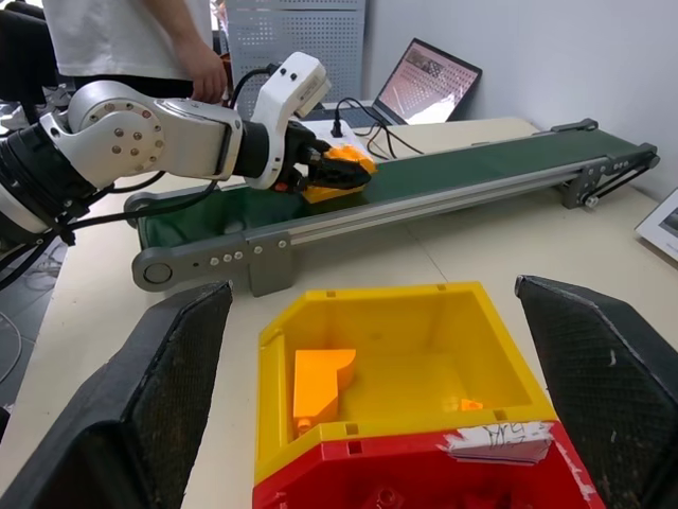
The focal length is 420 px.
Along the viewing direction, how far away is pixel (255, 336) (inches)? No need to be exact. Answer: Pixel (255, 336) sits about 16 in away.
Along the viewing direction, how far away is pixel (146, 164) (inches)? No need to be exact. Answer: Pixel (146, 164) sits about 13 in away.
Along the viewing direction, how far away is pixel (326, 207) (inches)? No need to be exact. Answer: Pixel (326, 207) sits about 18 in away.
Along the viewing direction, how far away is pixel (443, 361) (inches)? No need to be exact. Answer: Pixel (443, 361) sits about 15 in away.
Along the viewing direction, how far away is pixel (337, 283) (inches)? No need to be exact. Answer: Pixel (337, 283) sits about 18 in away.
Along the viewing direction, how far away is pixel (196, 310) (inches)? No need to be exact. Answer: Pixel (196, 310) sits about 3 in away.
